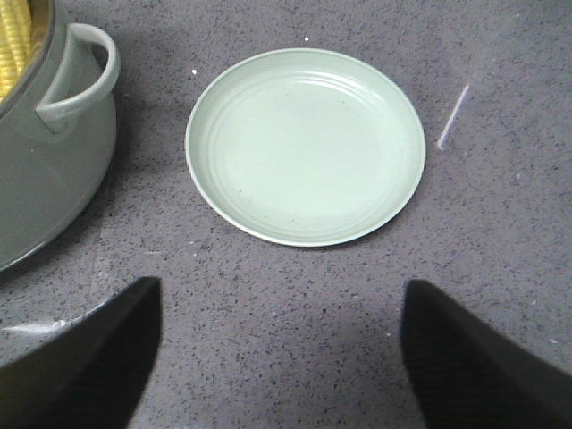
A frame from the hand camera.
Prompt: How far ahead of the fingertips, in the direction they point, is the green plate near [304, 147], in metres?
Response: around 0.282 metres

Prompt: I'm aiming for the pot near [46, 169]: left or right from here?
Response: left

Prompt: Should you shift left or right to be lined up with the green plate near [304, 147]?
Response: right

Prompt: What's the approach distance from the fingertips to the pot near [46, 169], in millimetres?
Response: around 177 millimetres

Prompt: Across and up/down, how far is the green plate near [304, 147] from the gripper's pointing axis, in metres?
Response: right 0.019 metres, down 0.026 metres

